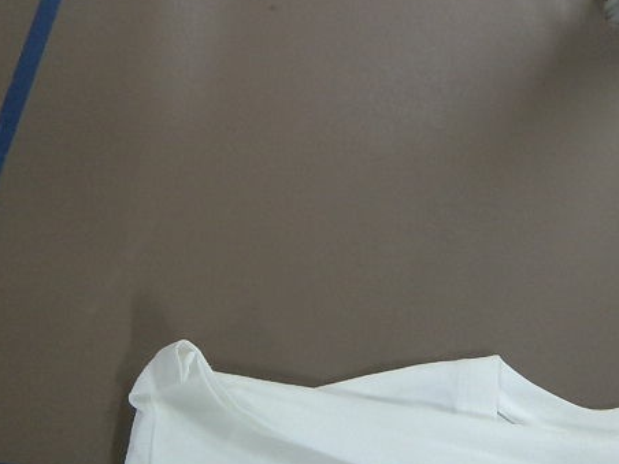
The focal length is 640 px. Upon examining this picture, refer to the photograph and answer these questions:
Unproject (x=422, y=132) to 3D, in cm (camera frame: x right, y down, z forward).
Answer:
(7.2, -6.4, 40.6)

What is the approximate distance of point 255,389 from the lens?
33.3 cm

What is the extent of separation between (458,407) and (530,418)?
0.05 meters

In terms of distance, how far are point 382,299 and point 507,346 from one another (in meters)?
0.09

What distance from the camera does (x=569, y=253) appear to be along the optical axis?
417 millimetres

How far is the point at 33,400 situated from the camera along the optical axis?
0.30 metres

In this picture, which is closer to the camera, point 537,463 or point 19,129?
point 19,129

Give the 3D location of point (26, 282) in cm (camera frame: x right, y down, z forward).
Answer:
(-13.8, 2.5, 31.2)

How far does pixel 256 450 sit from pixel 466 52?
0.29m

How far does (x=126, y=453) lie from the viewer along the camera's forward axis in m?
0.31

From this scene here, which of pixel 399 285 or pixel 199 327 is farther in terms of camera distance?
pixel 399 285

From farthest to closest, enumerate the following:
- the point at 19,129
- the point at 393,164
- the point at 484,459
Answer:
the point at 393,164
the point at 484,459
the point at 19,129

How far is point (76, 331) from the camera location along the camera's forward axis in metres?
0.31

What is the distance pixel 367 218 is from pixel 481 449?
147mm

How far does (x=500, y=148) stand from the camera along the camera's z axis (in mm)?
422

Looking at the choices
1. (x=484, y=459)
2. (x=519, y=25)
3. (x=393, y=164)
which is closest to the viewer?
(x=484, y=459)

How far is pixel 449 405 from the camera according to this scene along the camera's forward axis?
0.36 metres

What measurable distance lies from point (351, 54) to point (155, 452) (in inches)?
10.24

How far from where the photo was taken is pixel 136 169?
1.127ft

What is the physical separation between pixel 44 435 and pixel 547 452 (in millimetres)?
275

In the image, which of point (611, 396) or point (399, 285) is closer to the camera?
point (399, 285)

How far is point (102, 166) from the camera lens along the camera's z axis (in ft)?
1.11

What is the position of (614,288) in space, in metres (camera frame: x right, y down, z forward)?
(0.202, 0.037, 0.421)
